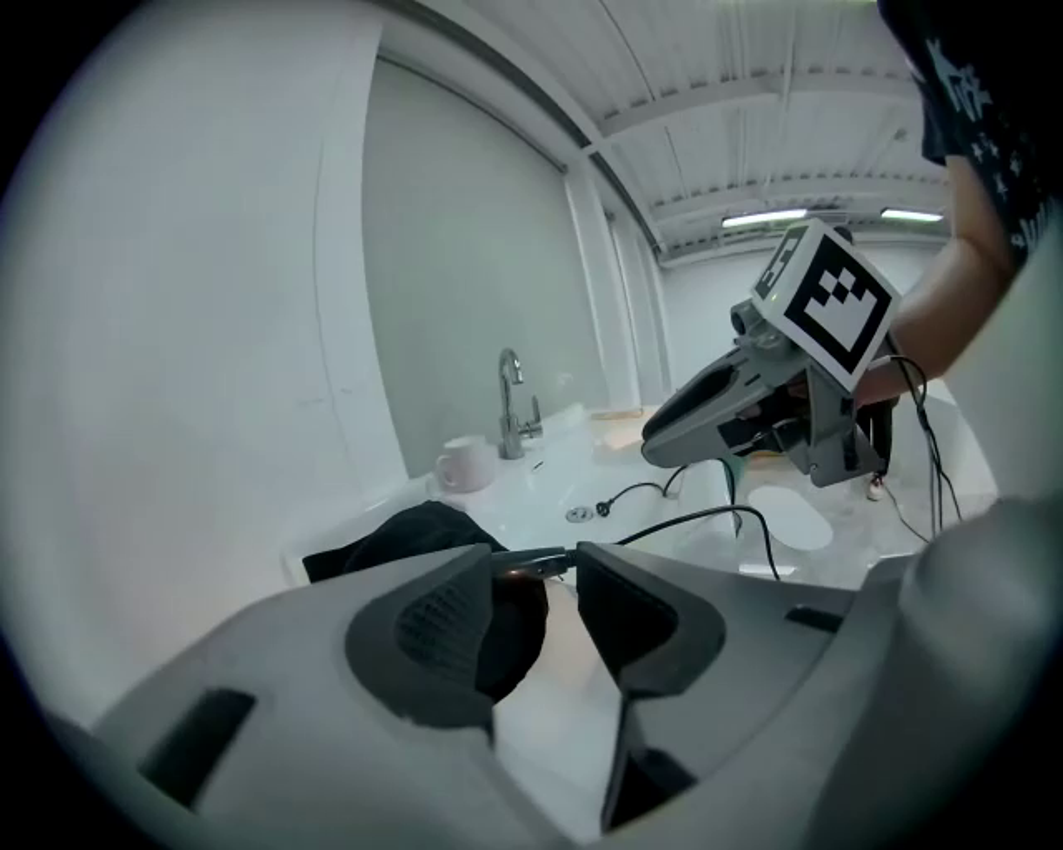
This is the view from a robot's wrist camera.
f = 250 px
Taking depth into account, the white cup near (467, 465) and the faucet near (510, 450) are 0.174 m apart.
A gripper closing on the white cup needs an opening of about 0.117 m.
